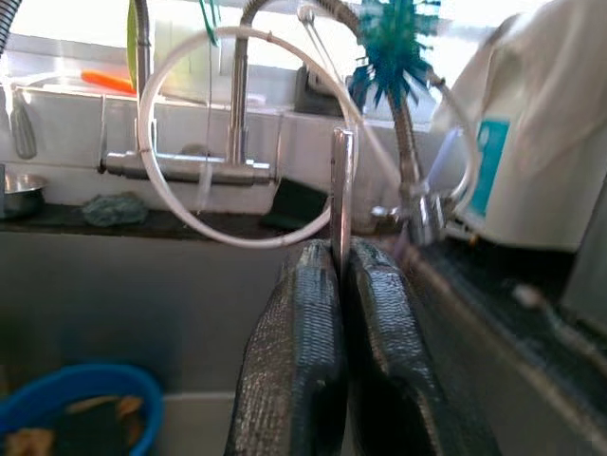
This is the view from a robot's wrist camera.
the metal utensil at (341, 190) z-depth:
3.4 in
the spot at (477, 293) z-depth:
13.4 in
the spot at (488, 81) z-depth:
15.2 in
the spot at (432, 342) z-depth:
2.4 in
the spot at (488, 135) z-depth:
15.8 in
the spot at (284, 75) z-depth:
19.3 in
